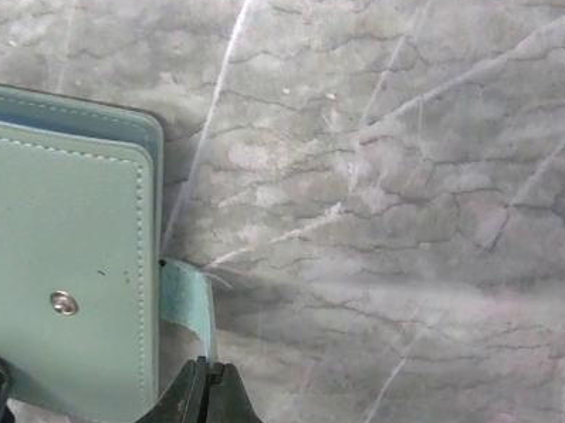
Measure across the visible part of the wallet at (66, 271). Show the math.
Actual size ≈ 10.7 cm
Edges: (20, 90), (105, 422)
Apparent size = sqrt((105 - 20)^2 + (422 - 90)^2) = 343 px
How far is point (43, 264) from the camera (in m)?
0.174
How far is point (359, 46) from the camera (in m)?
0.134
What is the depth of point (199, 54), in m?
0.145
